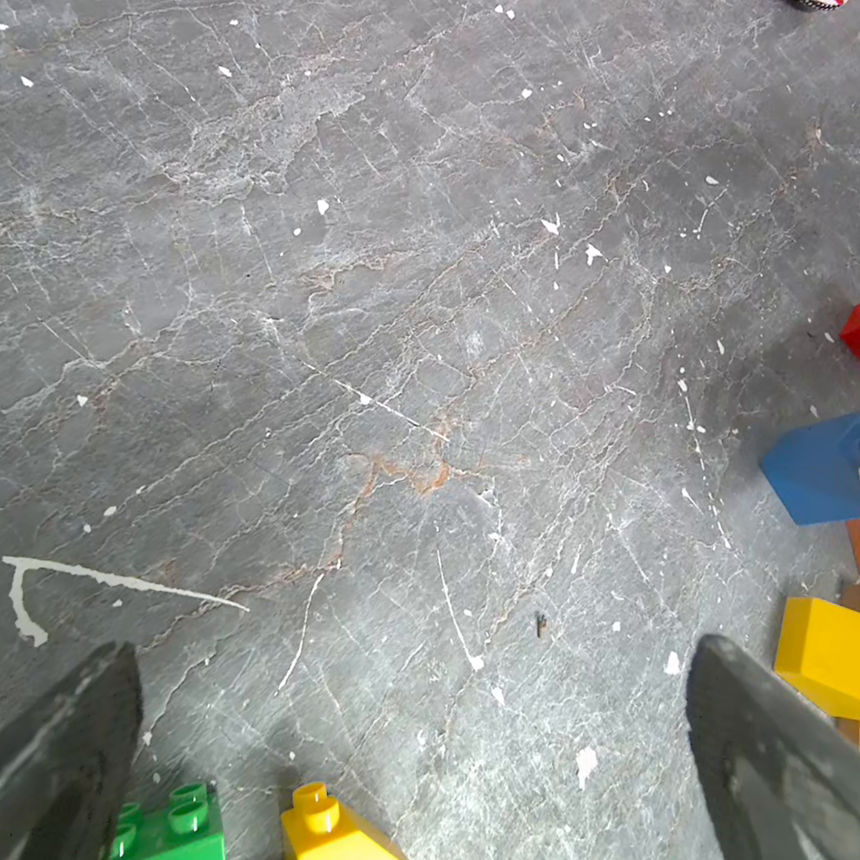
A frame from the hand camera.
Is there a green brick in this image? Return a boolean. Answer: True
